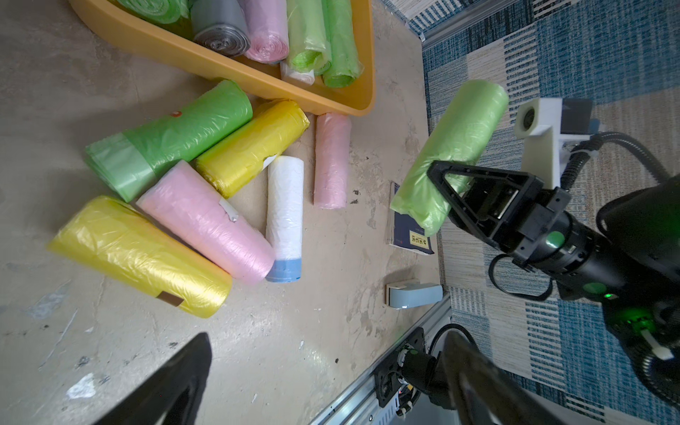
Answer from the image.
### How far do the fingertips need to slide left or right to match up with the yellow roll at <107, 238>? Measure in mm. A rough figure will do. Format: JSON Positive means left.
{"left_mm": 161}

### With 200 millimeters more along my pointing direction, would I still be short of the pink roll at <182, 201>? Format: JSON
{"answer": false}

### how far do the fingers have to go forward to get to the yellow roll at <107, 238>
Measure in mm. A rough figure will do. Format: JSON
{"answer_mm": 82}

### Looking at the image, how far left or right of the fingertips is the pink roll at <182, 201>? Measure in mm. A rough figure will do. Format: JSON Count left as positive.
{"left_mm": 124}

